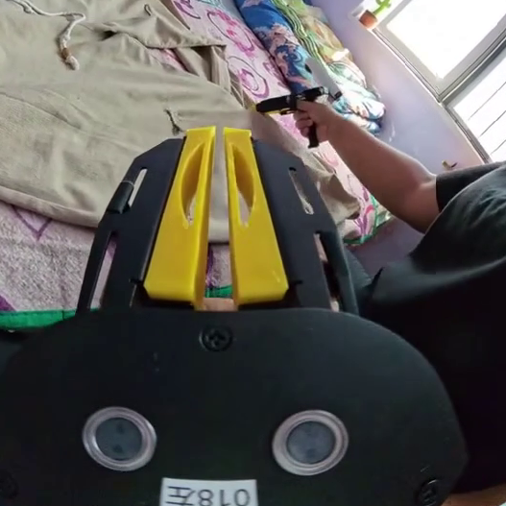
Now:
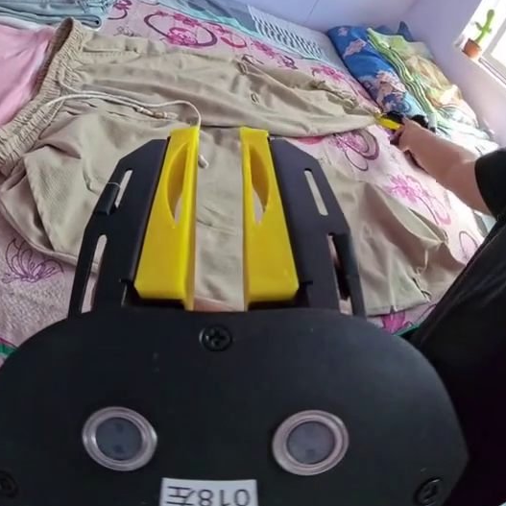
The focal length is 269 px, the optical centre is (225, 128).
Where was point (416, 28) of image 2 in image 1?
out of view
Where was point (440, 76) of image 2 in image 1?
[333, 38]
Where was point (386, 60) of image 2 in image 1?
[283, 16]
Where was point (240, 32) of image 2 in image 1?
out of view
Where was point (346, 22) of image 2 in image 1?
out of view
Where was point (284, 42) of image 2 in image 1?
out of view
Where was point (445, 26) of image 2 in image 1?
out of view
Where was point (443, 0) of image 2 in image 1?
out of view
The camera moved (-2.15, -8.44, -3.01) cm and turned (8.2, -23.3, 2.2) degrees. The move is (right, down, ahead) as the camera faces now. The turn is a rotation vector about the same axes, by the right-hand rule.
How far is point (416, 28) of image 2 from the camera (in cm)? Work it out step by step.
Match in image 1: out of view, so can't triangulate
Depth by eye ≈ 150.6 cm
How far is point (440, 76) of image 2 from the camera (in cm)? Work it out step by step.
Match in image 1: (333, 38)
Lens distortion: too large to triangulate
Depth by eye ≈ 116.9 cm
